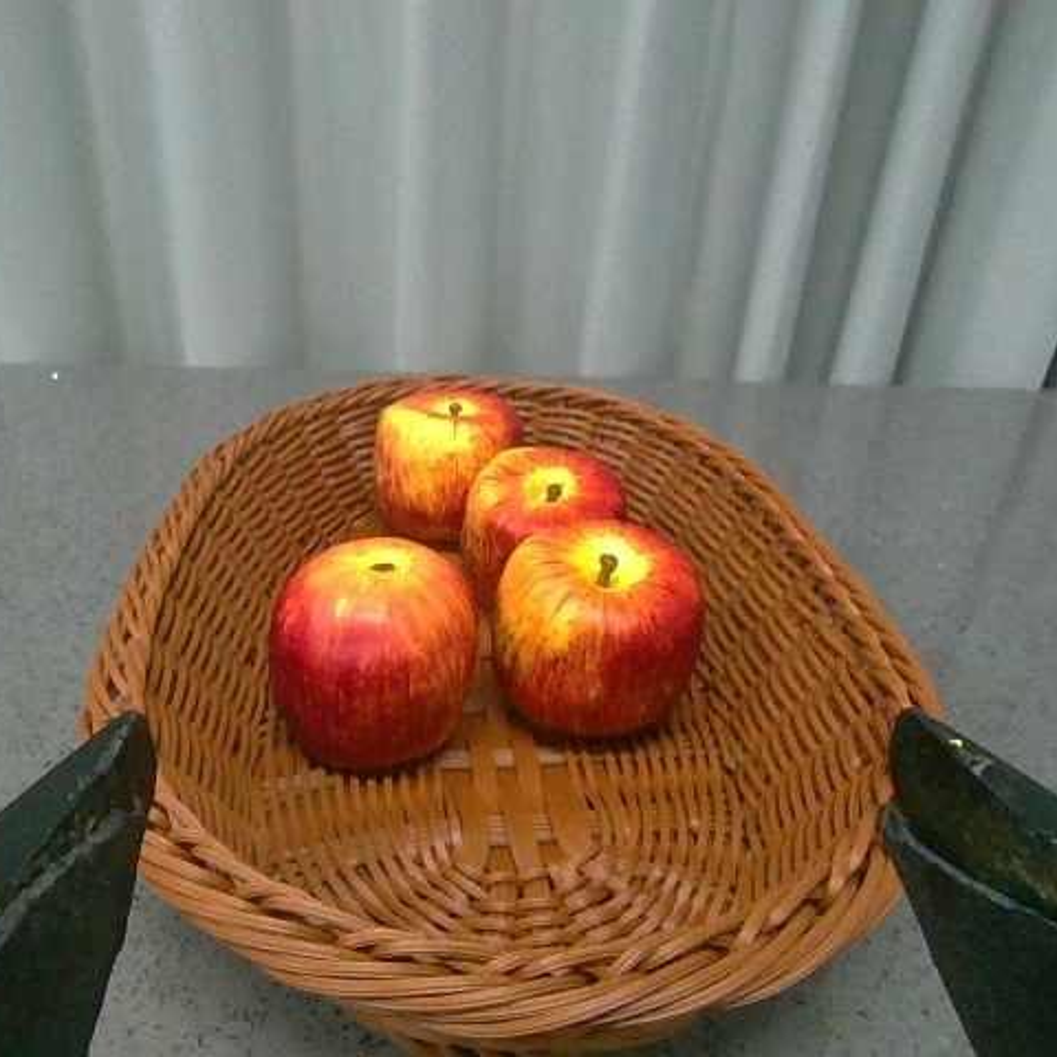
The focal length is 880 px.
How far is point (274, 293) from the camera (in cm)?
66.8
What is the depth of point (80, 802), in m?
0.081
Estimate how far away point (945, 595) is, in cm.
41.0
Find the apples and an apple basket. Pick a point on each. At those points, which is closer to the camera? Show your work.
Apples: at (377, 648), depth ≈ 25.5 cm
Apple basket: at (494, 970), depth ≈ 16.6 cm
Compare the depths: 16.6 < 25.5
Answer: apple basket
